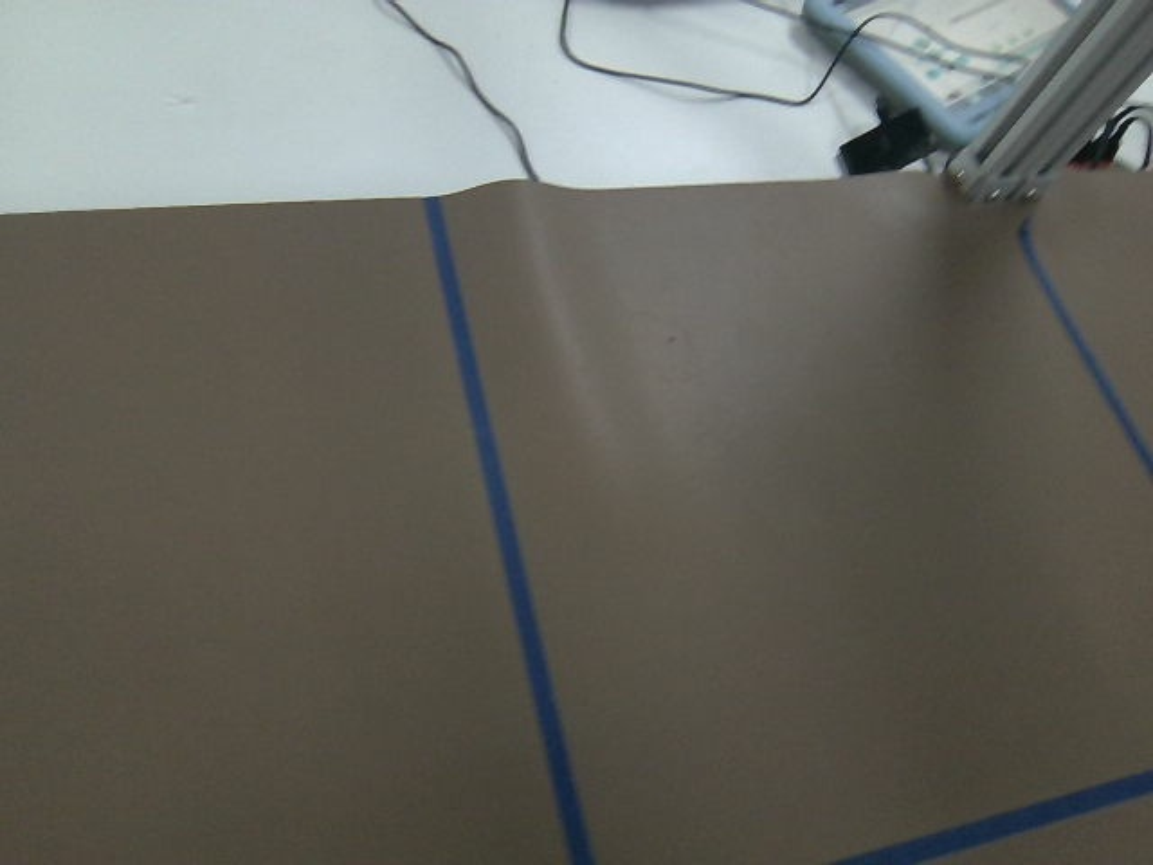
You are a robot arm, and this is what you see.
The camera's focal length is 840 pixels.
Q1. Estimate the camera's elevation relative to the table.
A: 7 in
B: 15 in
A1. B: 15 in

